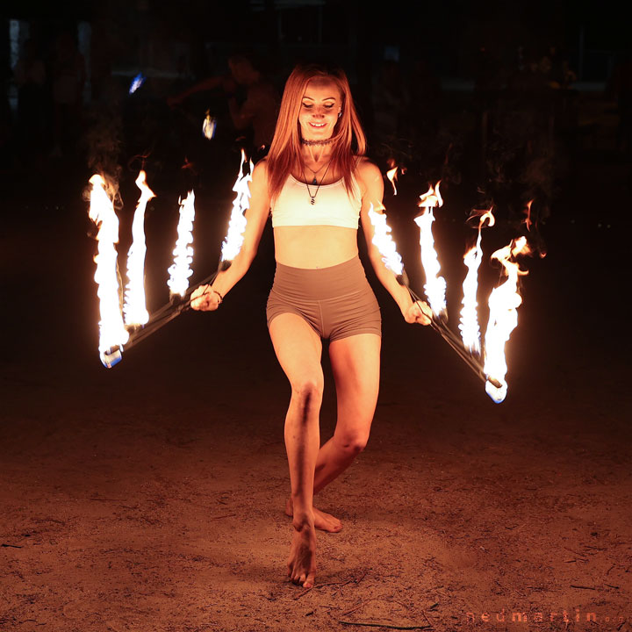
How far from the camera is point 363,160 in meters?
4.98

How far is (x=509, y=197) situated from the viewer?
55.9ft

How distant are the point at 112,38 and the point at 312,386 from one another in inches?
2038

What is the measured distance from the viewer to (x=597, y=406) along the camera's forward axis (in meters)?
7.15

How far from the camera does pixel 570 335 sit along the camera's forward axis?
9.09m

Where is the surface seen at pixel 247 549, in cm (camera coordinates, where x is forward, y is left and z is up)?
(489, 31, -106)

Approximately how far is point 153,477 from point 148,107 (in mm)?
21429

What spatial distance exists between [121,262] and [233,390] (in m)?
4.90

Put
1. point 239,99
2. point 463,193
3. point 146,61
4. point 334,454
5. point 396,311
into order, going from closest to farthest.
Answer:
1. point 334,454
2. point 396,311
3. point 463,193
4. point 239,99
5. point 146,61

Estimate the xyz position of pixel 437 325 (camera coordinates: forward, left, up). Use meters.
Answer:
(4.92, -0.55, -0.04)

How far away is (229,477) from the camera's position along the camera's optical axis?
5.82 meters

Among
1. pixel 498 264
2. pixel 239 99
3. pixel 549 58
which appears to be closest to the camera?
pixel 498 264

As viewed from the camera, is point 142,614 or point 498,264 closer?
point 142,614

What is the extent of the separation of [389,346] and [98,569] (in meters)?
4.59

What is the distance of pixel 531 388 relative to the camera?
25.1 feet

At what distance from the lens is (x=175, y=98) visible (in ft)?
36.9

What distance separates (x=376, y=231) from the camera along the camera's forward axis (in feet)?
16.2

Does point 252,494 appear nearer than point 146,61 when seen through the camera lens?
Yes

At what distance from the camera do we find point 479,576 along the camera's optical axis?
4.61 meters

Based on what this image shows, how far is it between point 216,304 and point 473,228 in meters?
10.4

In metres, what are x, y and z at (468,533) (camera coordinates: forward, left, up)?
(5.08, -0.72, -1.02)

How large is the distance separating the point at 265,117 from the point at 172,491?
4.74m
